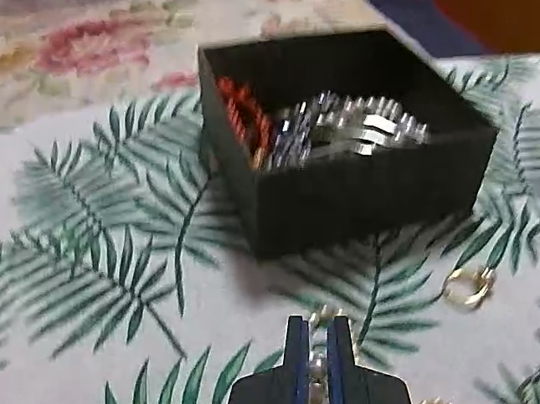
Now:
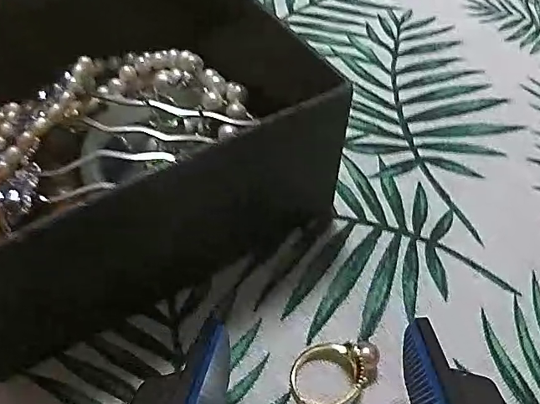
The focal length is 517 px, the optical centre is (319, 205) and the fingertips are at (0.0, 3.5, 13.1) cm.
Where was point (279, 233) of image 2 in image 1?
[441, 213]
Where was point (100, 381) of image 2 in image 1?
[329, 272]
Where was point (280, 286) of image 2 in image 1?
[440, 240]
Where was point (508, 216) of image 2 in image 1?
out of view
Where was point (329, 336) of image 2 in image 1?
[468, 269]
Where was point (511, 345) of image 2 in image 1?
out of view
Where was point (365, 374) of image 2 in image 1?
[486, 290]
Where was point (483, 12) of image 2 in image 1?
out of view
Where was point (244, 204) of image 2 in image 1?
[425, 187]
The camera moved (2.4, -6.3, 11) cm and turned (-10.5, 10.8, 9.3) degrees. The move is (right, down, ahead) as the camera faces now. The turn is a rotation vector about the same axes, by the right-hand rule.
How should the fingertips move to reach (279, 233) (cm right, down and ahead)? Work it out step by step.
In image 1: (441, 213)
Lens distortion: small
With the camera's turn undone = (441, 213) rotated by (10.5, -10.8, -9.3) degrees = (335, 107)
Disparity in y = 107 − 233 = -126 px
Pixels from centre = 107 − 205 = -98 px
Depth = (focal length × move down − pixels from centre × move ahead) / disparity = (517 × (-6.3) − (-98) × 11) / (-126) = (-3257.1 − (-1078)) / (-126) = -2179.1 / (-126) = 17.3 cm
Right of the camera = (x − centre x) × depth / focal length = (279 − 319) × 17.3 / 517 = -1.3 cm
Down from the camera = (y − centre y) × depth / focal length = (233 − 205) × 17.3 / 517 = 0.9 cm
From the fingertips = (right, down, depth) − fingertips = (-1.3, 0.9, 17.3) − (0.0, 3.5, 13.1) = (-1.3, -2.6, 4.2) cm
Between the fingers? no
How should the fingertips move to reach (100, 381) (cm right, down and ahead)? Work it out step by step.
In image 1: (329, 272)
Lens distortion: too large to triangulate
Depth ≈ 13.6 cm
Right of the camera ≈ -6.5 cm
Down from the camera ≈ 5.2 cm
From the fingertips = (right, down, depth) − fingertips = (-6.5, 5.2, 13.6) − (0.0, 3.5, 13.1) = (-6.5, 1.7, 0.5) cm
Between the fingers? no
